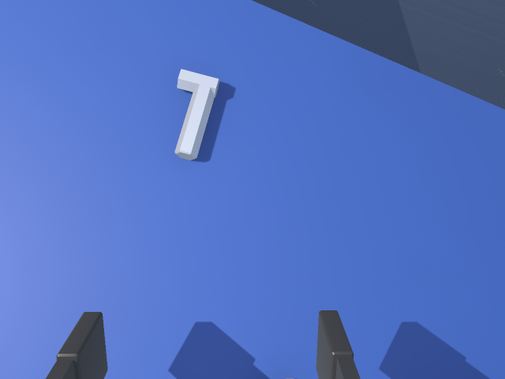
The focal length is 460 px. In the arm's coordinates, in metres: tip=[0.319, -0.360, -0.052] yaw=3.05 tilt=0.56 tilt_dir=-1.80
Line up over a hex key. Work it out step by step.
Hex key: pixel (195, 111)
Going straight down, the gripper lands at: (210, 336)
Error right in the image ≈ -0.008 m
Error up in the image ≈ 0.093 m
Image right, in the arm's axes = (cos(yaw), sin(yaw)) = (cos(3.05), sin(3.05)) = (-0.996, 0.091)
Image up, in the arm's axes = (-sin(yaw), cos(yaw)) = (-0.091, -0.996)
Move = error right × image right + error up × image up = -0.008 × (-0.996, 0.091) + 0.093 × (-0.091, -0.996) = (0.000, -0.093) m
New position = tip + move = (0.319, -0.360) + (0.000, -0.093) = (0.319, -0.453) m
Distance to move = √(0.000² + (-0.093)²) = 0.093 m
Lined up before the move (within 0.02 m)? 0.093 ≥ 0.02, so no
